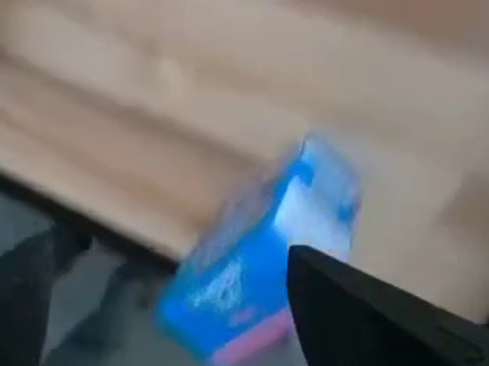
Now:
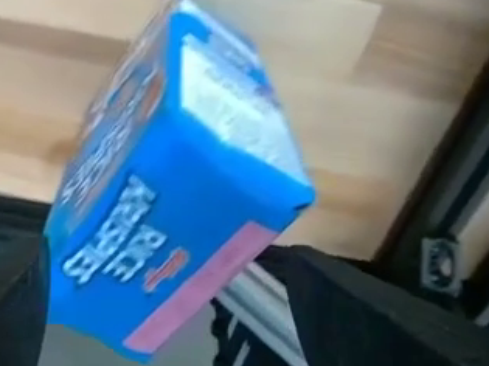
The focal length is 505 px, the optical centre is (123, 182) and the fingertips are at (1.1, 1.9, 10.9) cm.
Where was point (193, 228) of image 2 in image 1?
[266, 295]
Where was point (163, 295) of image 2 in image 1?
[241, 330]
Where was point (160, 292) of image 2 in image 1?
[235, 324]
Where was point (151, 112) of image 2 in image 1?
[254, 220]
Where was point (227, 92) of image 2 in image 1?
[309, 216]
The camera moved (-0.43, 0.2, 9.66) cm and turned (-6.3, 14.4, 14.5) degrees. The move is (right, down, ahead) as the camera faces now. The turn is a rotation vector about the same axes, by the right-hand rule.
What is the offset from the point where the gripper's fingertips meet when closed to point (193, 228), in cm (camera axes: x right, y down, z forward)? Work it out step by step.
In image 1: (266, 295)
Lens distortion: small
Corrected for the turn = (266, 295) rotated by (6.3, -14.4, -14.5) degrees = (151, 213)
Parallax in x = 151 - 193 = -42 px
Pixels from centre = 151 - 123 = 28 px
Depth = (focal length * move right - pixels from centre * move ahead) / parallax = (505 * (-0.43) - 28 * 9.66) / (-42) = (-217.15 - 270.48) / (-42) = -487.63 / (-42) = 11.6 cm
Right of the camera = (x - centre x) * depth / focal length = (193 - 123) * 11.6 / 505 = 1.6 cm
Down from the camera = (y - centre y) * depth / focal length = (228 - 182) * 11.6 / 505 = 1.1 cm
Offset = (right, down, depth) - fingertips = (1.6, 1.1, 11.6) - (1.1, 1.9, 10.9) = (0.5, -0.8, 0.7) cm
Would the fingertips close on that exact spot? maybe
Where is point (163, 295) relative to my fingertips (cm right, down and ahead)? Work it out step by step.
In image 1: (241, 330)
Lens distortion: small
Corrected for the turn = (241, 330) rotated by (6.3, -14.4, -14.5) degrees = (136, 251)
Parallax in y = 251 - 295 = -44 px
Pixels from centre = 251 - 182 = 69 px
Depth = (focal length * move down - pixels from centre * move ahead) / parallax = (505 * 0.2 - 69 * 9.66) / (-44) = (101 - 666.54) / (-44) = -565.54 / (-44) = 12.9 cm
Right of the camera = (x - centre x) * depth / focal length = (163 - 123) * 12.9 / 505 = 1.0 cm
Down from the camera = (y - centre y) * depth / focal length = (295 - 182) * 12.9 / 505 = 2.9 cm
Offset = (right, down, depth) - fingertips = (1.0, 2.9, 12.9) - (1.1, 1.9, 10.9) = (-0.1, 1.0, 2.0) cm
Would the fingertips close on that exact spot? maybe
